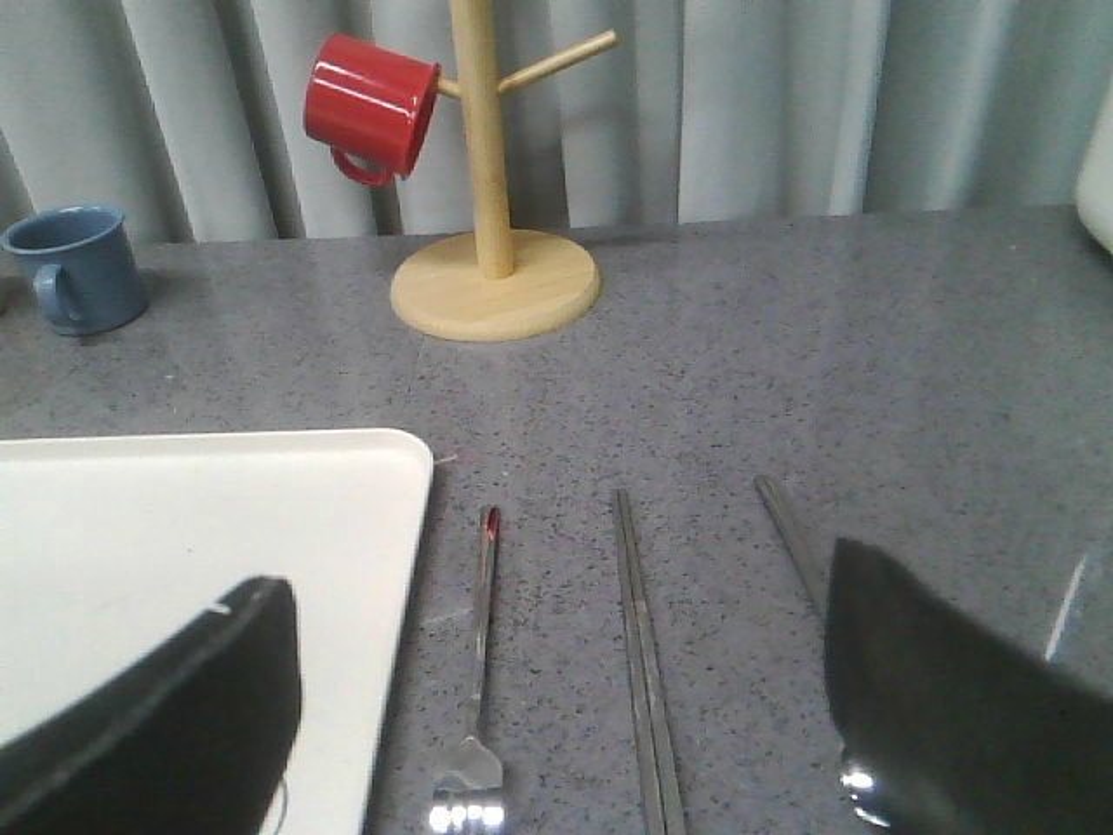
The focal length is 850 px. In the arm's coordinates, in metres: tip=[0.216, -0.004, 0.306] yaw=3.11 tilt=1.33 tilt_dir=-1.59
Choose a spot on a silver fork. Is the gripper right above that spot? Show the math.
Silver fork: at (470, 808)
Spot straight below the gripper: below the image
Error right in the image ~ -0.052 m
Error up in the image ~ 0.091 m
Image right, in the arm's axes = (cos(yaw), sin(yaw)) = (cos(3.11), sin(3.11)) = (-1.000, 0.032)
Image up, in the arm's axes = (-sin(yaw), cos(yaw)) = (-0.032, -1.000)
Move = error right * image right + error up * image up = -0.052 * (-1.000, 0.032) + 0.091 * (-0.032, -1.000) = (0.049, -0.093) m
Target = tip + move = (0.216, -0.004) + (0.049, -0.093) = (0.265, -0.097) m
Length of the move = sqrt(0.049**2 + (-0.093)**2) = 0.105 m
Lined up (within 0.02 m)? 0.105 >= 0.02, so no
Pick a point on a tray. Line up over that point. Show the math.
Tray: at (126, 531)
Spot straight below the gripper: below the image
Error right in the image ~ -0.232 m
Error up in the image ~ 0.236 m
Image right, in the arm's axes = (cos(yaw), sin(yaw)) = (cos(3.11), sin(3.11)) = (-1.000, 0.032)
Image up, in the arm's axes = (-sin(yaw), cos(yaw)) = (-0.032, -1.000)
Move = error right * image right + error up * image up = -0.232 * (-1.000, 0.032) + 0.236 * (-0.032, -1.000) = (0.224, -0.243) m
Target = tip + move = (0.216, -0.004) + (0.224, -0.243) = (0.440, -0.247) m
Length of the move = sqrt(0.224**2 + (-0.243)**2) = 0.330 m
Lined up before the move (within 0.02 m)? 0.330 >= 0.02, so no
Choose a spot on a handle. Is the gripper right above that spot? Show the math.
Handle: at (489, 517)
Spot straight below the gripper: below the image
Error right in the image ~ -0.053 m
Error up in the image ~ 0.236 m
Image right, in the arm's axes = (cos(yaw), sin(yaw)) = (cos(3.11), sin(3.11)) = (-1.000, 0.032)
Image up, in the arm's axes = (-sin(yaw), cos(yaw)) = (-0.032, -1.000)
Move = error right * image right + error up * image up = -0.053 * (-1.000, 0.032) + 0.236 * (-0.032, -1.000) = (0.045, -0.238) m
Target = tip + move = (0.216, -0.004) + (0.045, -0.238) = (0.261, -0.242) m
Length of the move = sqrt(0.045**2 + (-0.238)**2) = 0.242 m
Lined up (within 0.02 m)? 0.242 >= 0.02, so no
